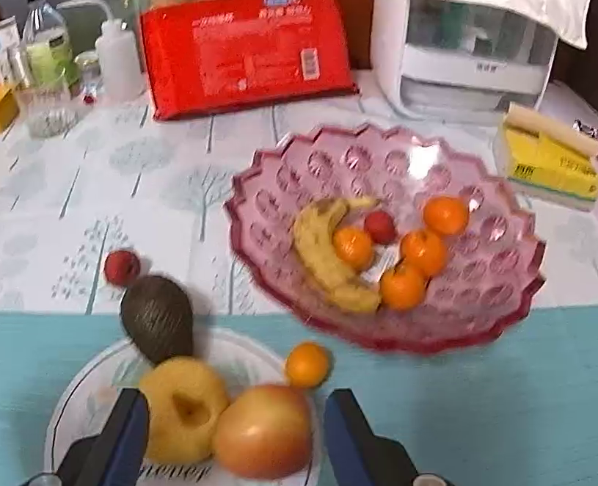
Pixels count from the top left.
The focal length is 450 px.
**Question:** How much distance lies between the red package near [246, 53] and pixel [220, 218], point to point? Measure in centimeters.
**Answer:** Roughly 25.3 cm in a straight line.

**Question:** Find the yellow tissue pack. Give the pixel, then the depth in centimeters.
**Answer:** [550, 167], 48.3 cm

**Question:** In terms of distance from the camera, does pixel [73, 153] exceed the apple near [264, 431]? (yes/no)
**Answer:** yes

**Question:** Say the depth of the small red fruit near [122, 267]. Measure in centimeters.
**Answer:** It's roughly 36.9 cm from the lens.

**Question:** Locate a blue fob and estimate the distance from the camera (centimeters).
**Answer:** I don't see a blue fob.

